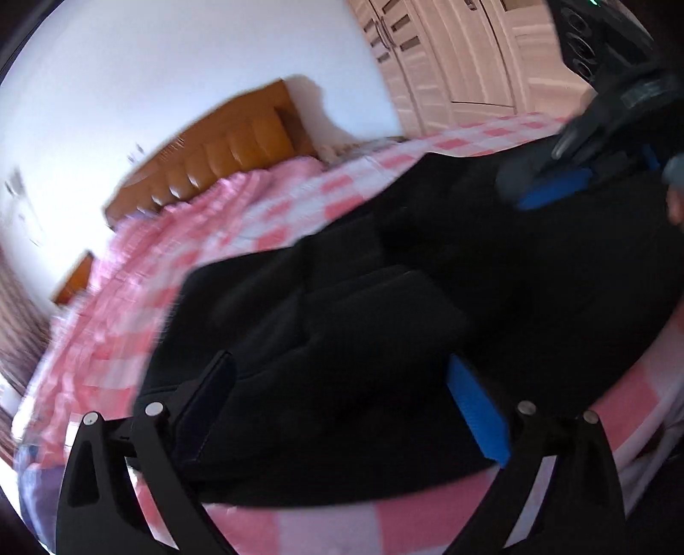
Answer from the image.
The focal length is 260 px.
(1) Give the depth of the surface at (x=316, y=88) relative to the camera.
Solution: The photo places the surface at (x=316, y=88) at a depth of 1370 mm.
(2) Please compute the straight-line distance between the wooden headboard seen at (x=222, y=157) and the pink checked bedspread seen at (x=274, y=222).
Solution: The direct distance between the wooden headboard seen at (x=222, y=157) and the pink checked bedspread seen at (x=274, y=222) works out to 1364 mm.
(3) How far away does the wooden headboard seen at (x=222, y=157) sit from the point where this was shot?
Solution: Along the camera's viewing axis, the wooden headboard seen at (x=222, y=157) is 1405 mm out.
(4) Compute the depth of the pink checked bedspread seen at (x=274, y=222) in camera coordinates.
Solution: In camera coordinates, the pink checked bedspread seen at (x=274, y=222) has a depth of 416 mm.
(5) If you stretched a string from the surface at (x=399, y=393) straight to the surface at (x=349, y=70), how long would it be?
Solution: Measured in 3D, the distance from the surface at (x=399, y=393) to the surface at (x=349, y=70) is 1875 mm.
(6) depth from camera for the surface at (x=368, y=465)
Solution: From the viewpoint of this photo, the surface at (x=368, y=465) is 109 mm away.
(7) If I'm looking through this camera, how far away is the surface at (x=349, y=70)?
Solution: In this image, the depth of the surface at (x=349, y=70) is roughly 1316 mm.
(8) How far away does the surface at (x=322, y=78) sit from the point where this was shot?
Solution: The photo places the surface at (x=322, y=78) at a depth of 1336 mm.
